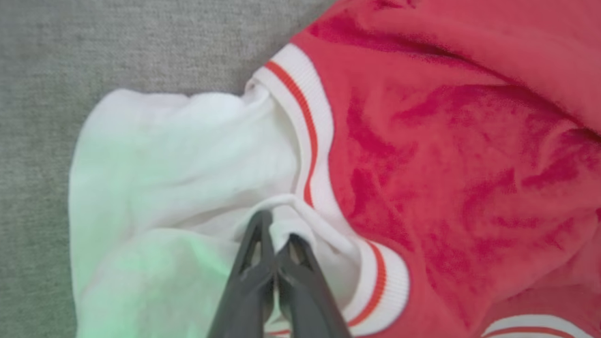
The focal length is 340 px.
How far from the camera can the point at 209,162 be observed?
10.8 cm

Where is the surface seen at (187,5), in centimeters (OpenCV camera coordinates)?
(-3.9, -5.7, 11.2)

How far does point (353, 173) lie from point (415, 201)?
36mm

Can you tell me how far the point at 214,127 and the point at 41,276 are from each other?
0.073m

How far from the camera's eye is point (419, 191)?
0.151 meters

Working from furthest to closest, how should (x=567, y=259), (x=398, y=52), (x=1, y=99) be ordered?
1. (x=567, y=259)
2. (x=398, y=52)
3. (x=1, y=99)

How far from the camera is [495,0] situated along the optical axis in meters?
0.173

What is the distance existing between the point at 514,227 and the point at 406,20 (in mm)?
114

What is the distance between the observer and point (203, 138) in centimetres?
10.6

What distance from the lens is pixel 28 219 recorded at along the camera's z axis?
0.318 ft

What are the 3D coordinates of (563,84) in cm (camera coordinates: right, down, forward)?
(12.8, -4.1, 16.8)

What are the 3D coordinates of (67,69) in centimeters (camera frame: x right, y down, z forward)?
(-7.5, -3.2, 10.0)

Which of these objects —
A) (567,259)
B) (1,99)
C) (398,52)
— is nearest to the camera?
(1,99)

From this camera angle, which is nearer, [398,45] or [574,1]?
[398,45]

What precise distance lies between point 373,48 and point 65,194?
119 millimetres

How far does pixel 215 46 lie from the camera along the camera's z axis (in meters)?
0.115

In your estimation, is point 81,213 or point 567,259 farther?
point 567,259

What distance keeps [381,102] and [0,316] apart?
15.0 centimetres

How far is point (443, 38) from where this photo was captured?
13.2 cm

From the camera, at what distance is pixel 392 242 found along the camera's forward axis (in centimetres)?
12.8

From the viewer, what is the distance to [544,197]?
171 mm

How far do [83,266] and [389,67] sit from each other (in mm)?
126

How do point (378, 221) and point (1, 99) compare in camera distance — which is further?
point (378, 221)
